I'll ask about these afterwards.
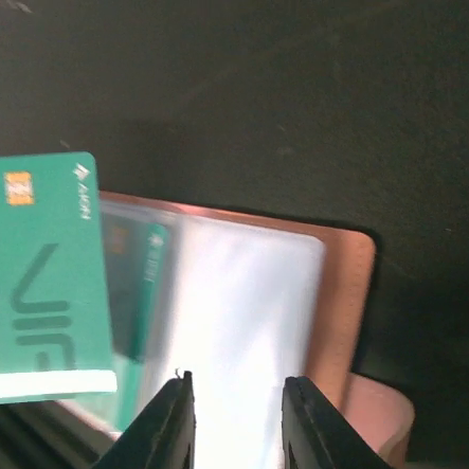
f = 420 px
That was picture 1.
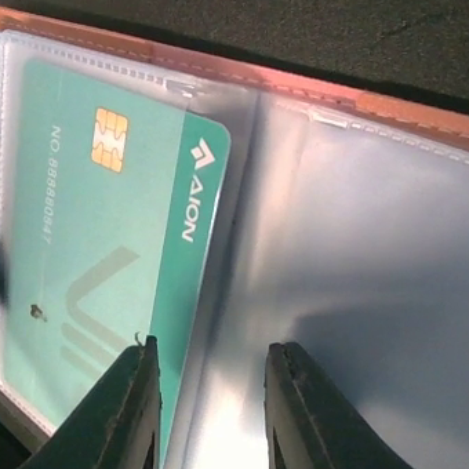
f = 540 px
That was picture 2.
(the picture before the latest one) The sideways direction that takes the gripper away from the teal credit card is right.
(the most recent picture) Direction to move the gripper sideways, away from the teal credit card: right.
